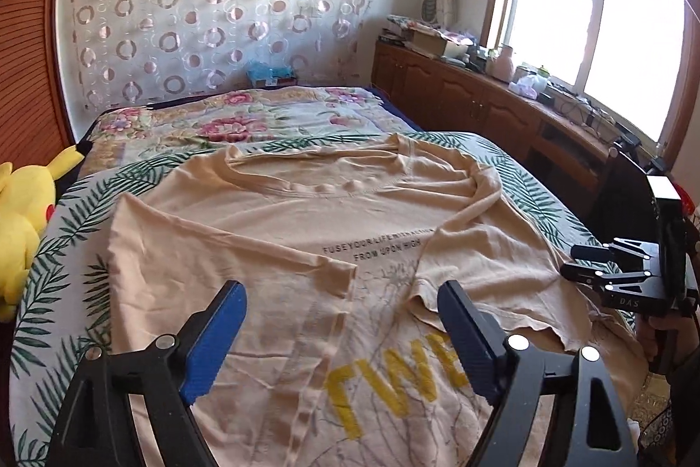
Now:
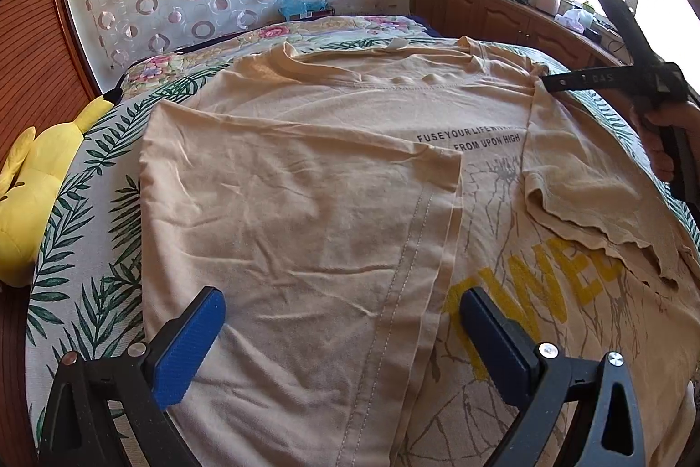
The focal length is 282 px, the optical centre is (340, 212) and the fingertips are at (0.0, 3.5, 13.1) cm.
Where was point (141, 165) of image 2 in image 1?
[109, 254]
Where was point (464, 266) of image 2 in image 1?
[344, 356]
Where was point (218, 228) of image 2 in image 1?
[167, 315]
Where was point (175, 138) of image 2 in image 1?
[136, 231]
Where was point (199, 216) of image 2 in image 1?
[154, 304]
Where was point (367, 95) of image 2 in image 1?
[291, 205]
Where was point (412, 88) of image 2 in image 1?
[331, 197]
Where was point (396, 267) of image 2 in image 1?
[289, 356]
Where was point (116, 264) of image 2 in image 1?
[91, 329]
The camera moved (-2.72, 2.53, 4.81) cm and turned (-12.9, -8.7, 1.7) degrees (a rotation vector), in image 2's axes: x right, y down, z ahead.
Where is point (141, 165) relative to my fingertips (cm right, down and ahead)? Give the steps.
Same point in image 1: (109, 254)
Lens distortion: too large to triangulate
Depth: about 13.7 cm
Right of the camera: about -12.0 cm
Down from the camera: about -2.8 cm
Offset = (right, down, depth) - fingertips = (-12.0, -2.8, 13.7) - (0.0, 3.5, 13.1) = (-12.0, -6.3, 0.6) cm
Between the fingers? no
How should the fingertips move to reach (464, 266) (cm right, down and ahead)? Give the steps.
Same point in image 1: (344, 356)
Lens distortion: too large to triangulate
Depth: about 11.5 cm
Right of the camera: about 5.5 cm
Down from the camera: about 2.4 cm
Offset = (right, down, depth) - fingertips = (5.5, 2.4, 11.5) - (0.0, 3.5, 13.1) = (5.5, -1.1, -1.6) cm
Between the fingers? no
